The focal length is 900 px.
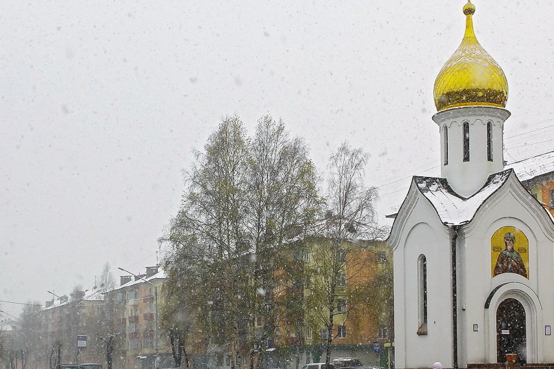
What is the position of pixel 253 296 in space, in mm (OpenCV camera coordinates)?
(-1102, 5346, 42781)

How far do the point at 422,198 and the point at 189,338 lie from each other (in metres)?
18.4

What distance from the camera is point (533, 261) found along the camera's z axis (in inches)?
1446

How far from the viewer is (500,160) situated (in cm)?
3825

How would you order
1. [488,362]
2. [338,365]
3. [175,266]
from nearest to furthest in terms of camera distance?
[488,362] < [175,266] < [338,365]

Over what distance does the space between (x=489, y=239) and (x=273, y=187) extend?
11948mm

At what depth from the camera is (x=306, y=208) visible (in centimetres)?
4411

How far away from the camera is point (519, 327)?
36.4 metres

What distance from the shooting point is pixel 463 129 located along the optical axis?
38.3 m

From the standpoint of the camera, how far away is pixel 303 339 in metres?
47.8

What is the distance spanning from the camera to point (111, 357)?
70693 millimetres

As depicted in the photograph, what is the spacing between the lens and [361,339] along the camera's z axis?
2810 inches

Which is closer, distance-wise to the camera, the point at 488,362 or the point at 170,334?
the point at 488,362

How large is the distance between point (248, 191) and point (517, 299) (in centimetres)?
1424

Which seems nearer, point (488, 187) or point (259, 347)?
point (488, 187)

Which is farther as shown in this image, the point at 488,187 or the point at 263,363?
the point at 263,363

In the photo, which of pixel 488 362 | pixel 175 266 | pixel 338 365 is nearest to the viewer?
pixel 488 362

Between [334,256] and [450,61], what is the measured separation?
14.5 meters

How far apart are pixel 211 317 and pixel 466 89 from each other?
16.1 meters

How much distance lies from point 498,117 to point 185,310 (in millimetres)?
17533

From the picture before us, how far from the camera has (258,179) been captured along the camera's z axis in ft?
146

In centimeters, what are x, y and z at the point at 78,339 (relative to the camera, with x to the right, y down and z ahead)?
(-1244, 971, 5616)

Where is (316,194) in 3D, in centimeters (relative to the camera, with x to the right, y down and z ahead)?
(196, 50, 4445)
